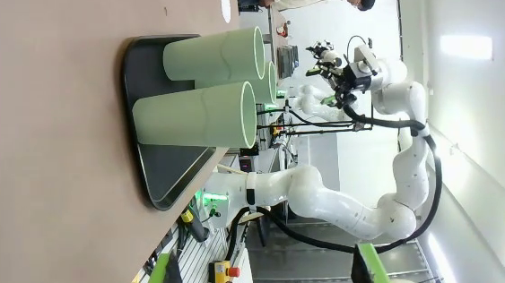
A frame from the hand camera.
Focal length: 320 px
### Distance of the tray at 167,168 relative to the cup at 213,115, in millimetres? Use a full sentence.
Measured in 3D, the distance from the cup at 213,115 to the tray at 167,168 is 179 millimetres.

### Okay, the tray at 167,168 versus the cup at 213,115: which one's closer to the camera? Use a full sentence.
Between the tray at 167,168 and the cup at 213,115, the one more in the foreground is the cup.

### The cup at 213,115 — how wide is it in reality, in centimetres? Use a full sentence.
The true width of the cup at 213,115 is 7.0 centimetres.

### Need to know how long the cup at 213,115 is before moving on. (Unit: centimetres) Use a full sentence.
The maximum extent of the cup at 213,115 is roughly 16.9 centimetres.

